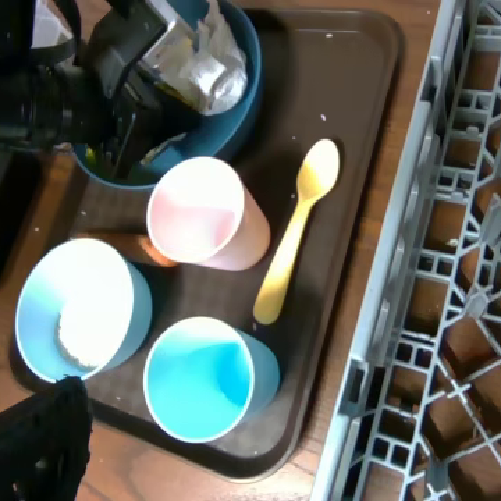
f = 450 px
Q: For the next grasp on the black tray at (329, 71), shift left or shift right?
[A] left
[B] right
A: [B]
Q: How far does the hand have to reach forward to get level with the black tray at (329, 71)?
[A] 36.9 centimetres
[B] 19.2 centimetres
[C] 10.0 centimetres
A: [A]
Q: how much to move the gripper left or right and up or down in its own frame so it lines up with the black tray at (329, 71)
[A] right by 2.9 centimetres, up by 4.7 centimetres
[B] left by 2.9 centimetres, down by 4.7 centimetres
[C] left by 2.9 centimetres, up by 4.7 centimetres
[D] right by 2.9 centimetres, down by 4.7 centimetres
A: [A]
